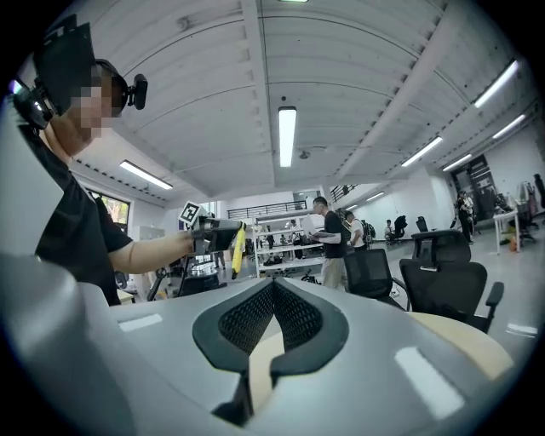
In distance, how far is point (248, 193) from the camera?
3.673 m

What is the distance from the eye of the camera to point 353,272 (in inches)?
46.04

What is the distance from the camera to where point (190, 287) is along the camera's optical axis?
81.8 cm

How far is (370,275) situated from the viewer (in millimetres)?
1091

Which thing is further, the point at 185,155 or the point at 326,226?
the point at 185,155

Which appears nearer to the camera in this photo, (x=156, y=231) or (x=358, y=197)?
(x=156, y=231)

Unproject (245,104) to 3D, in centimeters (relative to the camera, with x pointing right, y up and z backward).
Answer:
(-35.3, 136.5, -129.6)

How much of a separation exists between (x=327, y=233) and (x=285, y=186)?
236.1 cm

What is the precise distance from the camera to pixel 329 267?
1517mm

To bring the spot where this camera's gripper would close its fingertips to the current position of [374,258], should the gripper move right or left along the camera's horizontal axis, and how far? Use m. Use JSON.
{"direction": "right", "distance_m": 1.102}

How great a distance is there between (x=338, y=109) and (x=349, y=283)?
225.8 cm

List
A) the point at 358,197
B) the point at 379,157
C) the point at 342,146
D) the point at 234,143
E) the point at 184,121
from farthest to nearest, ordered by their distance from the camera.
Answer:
the point at 358,197, the point at 379,157, the point at 342,146, the point at 234,143, the point at 184,121

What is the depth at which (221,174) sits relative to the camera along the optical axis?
2.883m

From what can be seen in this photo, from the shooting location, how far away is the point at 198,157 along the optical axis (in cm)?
211.4

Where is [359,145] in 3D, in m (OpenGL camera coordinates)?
(1.786, 1.427, -2.194)

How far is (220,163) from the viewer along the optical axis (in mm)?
2440

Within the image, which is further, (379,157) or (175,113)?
(379,157)

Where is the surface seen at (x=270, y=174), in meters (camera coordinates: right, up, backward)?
(-0.085, 0.904, -2.924)

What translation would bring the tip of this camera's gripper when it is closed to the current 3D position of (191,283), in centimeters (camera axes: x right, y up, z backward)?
(-64.0, -49.8, -72.0)

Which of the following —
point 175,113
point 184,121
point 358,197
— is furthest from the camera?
point 358,197

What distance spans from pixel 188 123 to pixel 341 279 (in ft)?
9.820

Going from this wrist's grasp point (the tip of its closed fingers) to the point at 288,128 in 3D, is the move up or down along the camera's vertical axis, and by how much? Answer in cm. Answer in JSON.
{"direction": "up", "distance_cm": 107.7}

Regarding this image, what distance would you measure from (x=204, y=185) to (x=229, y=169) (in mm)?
1048

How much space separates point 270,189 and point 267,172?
65.8cm

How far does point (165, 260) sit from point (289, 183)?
3.588 meters

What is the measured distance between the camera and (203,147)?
1.909 meters

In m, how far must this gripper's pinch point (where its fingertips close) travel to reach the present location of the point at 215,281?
1.160
